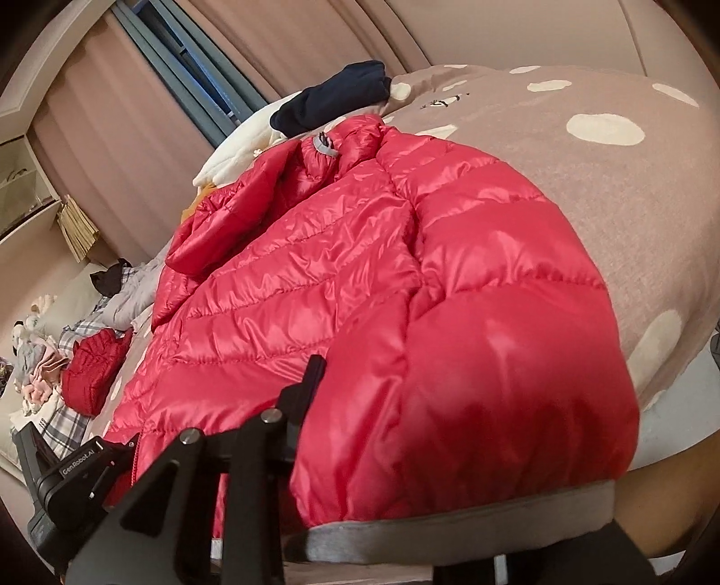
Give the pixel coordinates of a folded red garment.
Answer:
(95, 369)

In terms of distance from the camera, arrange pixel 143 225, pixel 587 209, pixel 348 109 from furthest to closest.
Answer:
pixel 143 225 > pixel 348 109 > pixel 587 209

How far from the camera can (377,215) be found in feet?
0.528

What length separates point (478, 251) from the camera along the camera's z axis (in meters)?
0.097

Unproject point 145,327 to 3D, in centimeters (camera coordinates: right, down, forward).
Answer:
(-49.3, 7.5, 49.4)

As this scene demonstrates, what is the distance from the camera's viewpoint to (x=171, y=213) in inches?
51.04

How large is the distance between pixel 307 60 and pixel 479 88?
1092mm

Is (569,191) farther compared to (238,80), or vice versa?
(238,80)

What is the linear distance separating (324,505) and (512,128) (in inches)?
13.02

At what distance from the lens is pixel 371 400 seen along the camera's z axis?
72 millimetres

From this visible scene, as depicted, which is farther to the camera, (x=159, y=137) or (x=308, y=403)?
(x=159, y=137)

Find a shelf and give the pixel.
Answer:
[27,189]

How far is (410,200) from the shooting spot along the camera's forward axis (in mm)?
161

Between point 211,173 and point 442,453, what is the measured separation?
936 millimetres

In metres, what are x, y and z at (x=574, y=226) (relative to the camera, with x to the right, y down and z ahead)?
(0.114, -0.036, 0.110)

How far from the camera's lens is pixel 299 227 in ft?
0.619

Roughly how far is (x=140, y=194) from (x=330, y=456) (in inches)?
71.08

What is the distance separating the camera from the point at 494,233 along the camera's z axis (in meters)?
0.098

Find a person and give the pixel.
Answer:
[666, 509]

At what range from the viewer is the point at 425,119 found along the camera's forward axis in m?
0.390
